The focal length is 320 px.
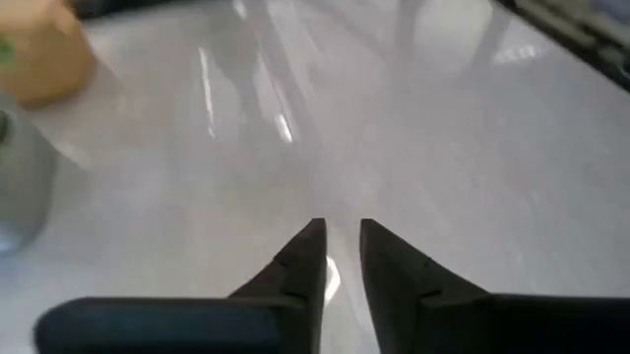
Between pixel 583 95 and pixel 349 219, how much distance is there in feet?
0.85

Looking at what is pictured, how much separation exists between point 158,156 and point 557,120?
36.5 cm

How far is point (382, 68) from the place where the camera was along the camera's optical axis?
1.155ft

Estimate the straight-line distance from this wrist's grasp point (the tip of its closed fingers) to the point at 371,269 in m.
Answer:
0.02

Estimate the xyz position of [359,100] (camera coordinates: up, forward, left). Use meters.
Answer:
(0.080, 0.322, -0.043)

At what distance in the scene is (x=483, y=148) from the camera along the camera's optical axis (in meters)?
0.27

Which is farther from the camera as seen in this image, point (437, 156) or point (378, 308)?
point (437, 156)

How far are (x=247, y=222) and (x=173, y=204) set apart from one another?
69 millimetres

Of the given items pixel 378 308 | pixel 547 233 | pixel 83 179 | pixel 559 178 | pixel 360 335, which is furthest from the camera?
pixel 83 179

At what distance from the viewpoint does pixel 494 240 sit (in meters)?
0.22

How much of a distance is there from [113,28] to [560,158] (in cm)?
58.6

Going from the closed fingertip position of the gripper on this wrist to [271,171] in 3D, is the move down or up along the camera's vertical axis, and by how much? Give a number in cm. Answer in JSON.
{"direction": "up", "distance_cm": 2.6}

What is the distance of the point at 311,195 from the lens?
0.839 ft

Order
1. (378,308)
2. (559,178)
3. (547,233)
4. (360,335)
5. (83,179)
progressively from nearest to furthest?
(378,308)
(360,335)
(547,233)
(559,178)
(83,179)

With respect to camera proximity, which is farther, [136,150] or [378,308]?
[136,150]

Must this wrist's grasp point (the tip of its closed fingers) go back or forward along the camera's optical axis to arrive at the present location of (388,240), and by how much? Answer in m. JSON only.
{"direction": "back", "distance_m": 0.024}

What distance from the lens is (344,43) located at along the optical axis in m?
0.39

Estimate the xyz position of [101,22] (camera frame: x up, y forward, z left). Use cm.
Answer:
(24.4, 48.8, 33.3)

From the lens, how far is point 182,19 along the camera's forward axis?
0.47m

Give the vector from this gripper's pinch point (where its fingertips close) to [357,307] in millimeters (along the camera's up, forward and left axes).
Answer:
(-61, 91, -16)

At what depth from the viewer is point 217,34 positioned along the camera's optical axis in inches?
16.99

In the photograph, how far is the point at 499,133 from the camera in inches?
10.93

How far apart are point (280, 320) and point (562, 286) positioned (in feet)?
0.76

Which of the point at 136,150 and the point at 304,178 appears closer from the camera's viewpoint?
the point at 304,178

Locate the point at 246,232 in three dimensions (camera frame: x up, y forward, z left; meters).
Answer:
(-0.040, 0.240, 0.053)

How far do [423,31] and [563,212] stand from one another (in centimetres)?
26.9

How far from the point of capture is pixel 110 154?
0.31m
